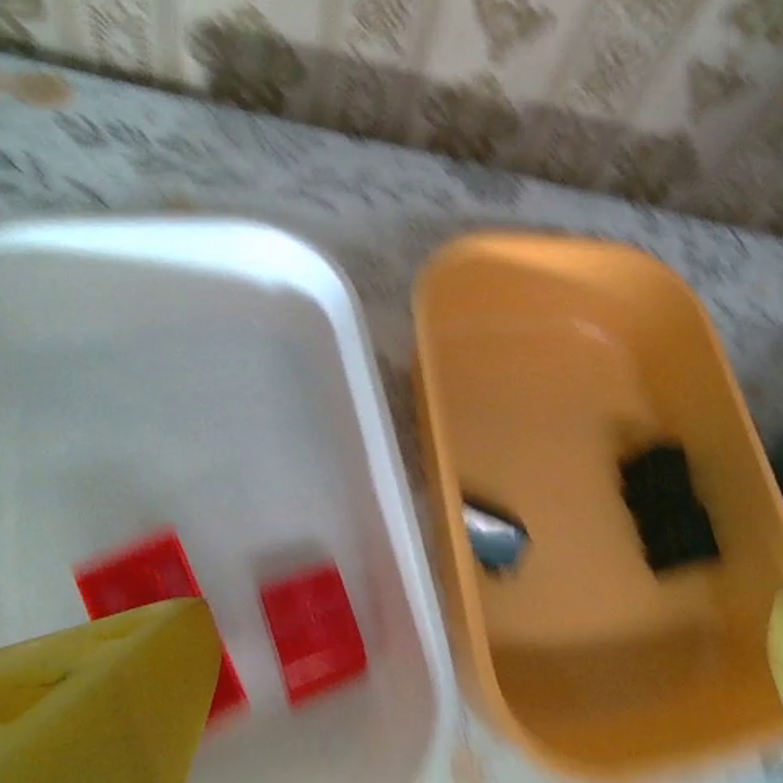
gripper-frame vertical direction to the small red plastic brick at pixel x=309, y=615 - down
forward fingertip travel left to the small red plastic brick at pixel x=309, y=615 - 12 centimeters
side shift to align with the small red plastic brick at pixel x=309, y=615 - 7 centimeters left
